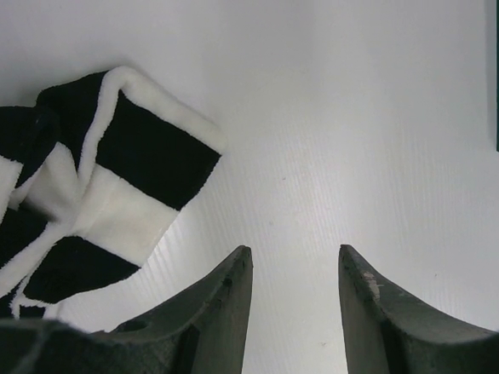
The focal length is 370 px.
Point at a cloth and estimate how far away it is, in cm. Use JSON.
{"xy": [68, 176], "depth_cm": 23.4}
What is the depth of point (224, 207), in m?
0.299
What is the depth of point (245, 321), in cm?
12.7
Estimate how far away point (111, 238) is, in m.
0.265
